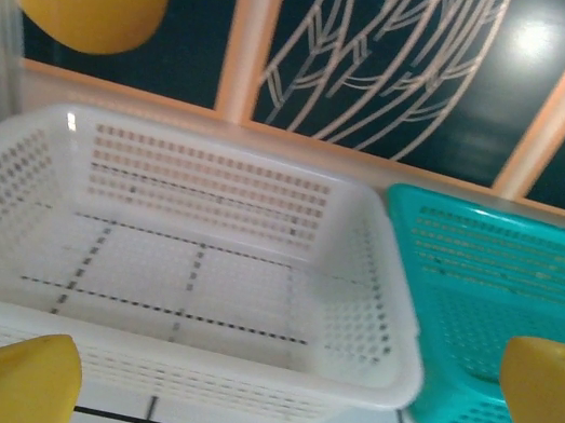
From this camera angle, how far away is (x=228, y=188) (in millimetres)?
457

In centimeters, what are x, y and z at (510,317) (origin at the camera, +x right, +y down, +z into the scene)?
(27.0, 12.6, 50.5)

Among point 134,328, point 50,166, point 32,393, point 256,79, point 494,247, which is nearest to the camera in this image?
point 32,393

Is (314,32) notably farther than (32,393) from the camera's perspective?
Yes

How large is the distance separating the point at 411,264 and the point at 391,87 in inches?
8.15

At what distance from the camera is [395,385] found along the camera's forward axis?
0.255 meters

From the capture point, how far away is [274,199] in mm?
460

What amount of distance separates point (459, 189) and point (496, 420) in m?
0.283

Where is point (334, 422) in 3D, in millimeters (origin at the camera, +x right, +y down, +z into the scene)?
(41, 167, 339)

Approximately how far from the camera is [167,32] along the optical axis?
44.3cm

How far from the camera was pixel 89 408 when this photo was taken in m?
0.297

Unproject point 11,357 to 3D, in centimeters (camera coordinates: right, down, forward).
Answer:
(-5.0, 2.7, 7.9)

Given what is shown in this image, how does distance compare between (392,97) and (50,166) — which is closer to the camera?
(50,166)

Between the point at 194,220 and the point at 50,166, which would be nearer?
the point at 50,166

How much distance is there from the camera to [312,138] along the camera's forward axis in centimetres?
50.1

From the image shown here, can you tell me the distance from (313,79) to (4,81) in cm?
33.7

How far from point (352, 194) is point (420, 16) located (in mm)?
191

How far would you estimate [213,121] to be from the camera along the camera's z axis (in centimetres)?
49.4

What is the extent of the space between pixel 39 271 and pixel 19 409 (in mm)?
339

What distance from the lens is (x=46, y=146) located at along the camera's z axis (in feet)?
1.332

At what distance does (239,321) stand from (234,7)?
0.308 meters

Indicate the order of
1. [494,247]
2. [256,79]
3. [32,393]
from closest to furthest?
[32,393] → [256,79] → [494,247]

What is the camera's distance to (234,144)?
45.1cm
